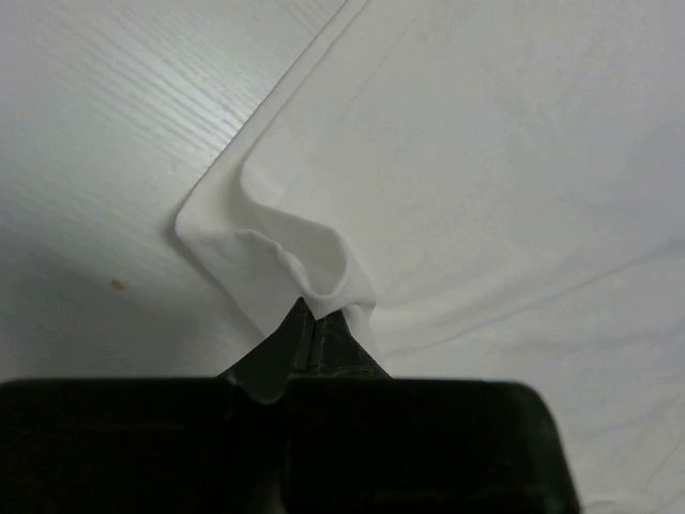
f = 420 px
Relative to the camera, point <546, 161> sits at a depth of 27.0cm.
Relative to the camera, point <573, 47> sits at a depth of 26.4cm.
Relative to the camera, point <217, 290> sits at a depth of 19.5cm.
